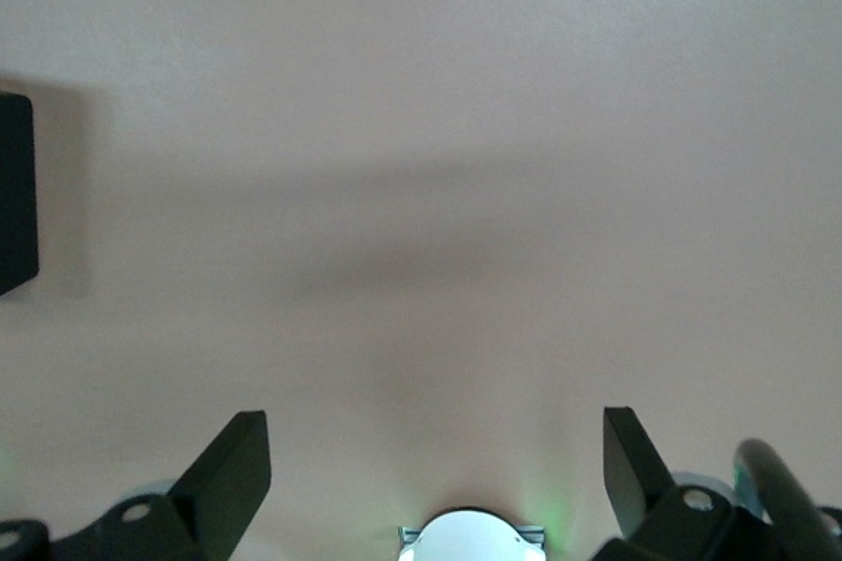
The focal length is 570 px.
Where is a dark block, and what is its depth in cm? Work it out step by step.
Pixel: (18, 153)
Edges: (19, 96), (19, 285)
Apparent size = 285 − 96 = 189 px
True size ≈ 21.9 cm
Depth = focal length × true size / apparent size = 570 × 21.9 / 189 = 66.0 cm
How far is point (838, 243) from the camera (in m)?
0.59
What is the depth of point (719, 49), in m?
0.56
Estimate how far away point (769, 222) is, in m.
0.59
